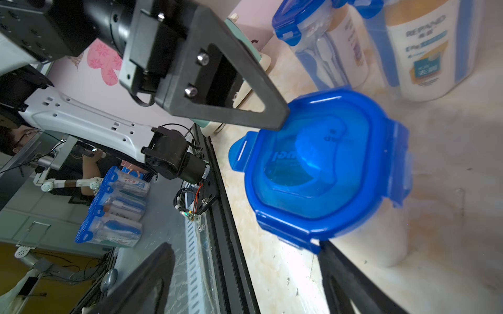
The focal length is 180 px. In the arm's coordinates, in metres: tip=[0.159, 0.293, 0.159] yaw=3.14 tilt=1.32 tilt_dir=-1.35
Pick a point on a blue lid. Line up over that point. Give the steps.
Blue lid: at (322, 170)
Where the gripper would land: (342, 290)
Gap right in the image ~ 0.050 m, after correcting for the viewing angle (in raw pixels, the point is left of the landing spot)
Gap up in the image ~ 0.029 m
Image right, in the arm's axes = (cos(yaw), sin(yaw)) = (cos(3.14), sin(3.14)) = (-1.000, 0.002)
Image up, in the arm's axes = (-sin(yaw), cos(yaw)) = (-0.002, -1.000)
Move = gap right * image right + gap up * image up = 0.050 * (-1.000, 0.002) + 0.029 * (-0.002, -1.000) = (-0.050, -0.029) m
Target = tip + move = (0.159, 0.293) + (-0.050, -0.029) = (0.109, 0.264) m
Length of the move = sqrt((-0.050)**2 + (-0.029)**2) = 0.058 m
Lined up before the move (within 0.02 m)? 0.058 >= 0.02, so no
